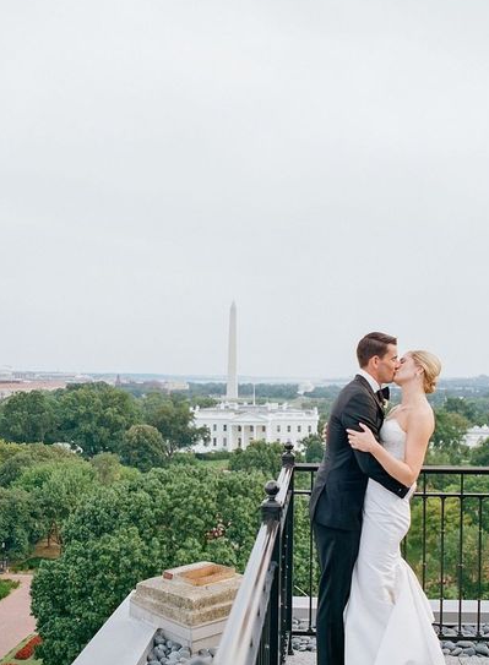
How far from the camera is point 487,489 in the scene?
85.5 feet

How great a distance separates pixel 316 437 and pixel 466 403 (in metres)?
14.6

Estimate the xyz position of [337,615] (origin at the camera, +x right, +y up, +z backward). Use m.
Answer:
(0.44, -1.33, -3.22)

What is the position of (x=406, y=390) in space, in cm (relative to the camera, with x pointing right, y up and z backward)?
(76, -27, -325)

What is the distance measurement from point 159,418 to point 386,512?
6997 centimetres

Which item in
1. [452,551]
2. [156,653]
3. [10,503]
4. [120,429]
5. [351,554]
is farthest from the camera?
[120,429]

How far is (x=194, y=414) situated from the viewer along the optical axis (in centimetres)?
7861

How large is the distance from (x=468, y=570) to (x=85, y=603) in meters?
13.0

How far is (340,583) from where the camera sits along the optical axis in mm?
3201

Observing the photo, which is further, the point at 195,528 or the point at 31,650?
the point at 31,650

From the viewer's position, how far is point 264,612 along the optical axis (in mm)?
1945

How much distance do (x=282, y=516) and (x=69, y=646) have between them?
15.0m

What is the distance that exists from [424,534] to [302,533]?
14666 mm

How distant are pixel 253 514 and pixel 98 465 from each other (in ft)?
104

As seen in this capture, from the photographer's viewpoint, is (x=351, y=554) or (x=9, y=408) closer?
(x=351, y=554)

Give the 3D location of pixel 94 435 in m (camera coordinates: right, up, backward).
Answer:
(-14.81, -10.26, -68.61)

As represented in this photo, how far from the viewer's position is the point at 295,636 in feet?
14.8

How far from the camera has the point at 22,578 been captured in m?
37.5

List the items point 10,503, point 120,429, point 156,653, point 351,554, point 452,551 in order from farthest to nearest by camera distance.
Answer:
1. point 120,429
2. point 10,503
3. point 452,551
4. point 156,653
5. point 351,554

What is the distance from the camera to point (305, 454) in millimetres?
56115

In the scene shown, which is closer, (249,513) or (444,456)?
(249,513)

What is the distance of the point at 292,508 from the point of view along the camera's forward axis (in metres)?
3.80

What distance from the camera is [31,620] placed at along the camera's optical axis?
3160 centimetres
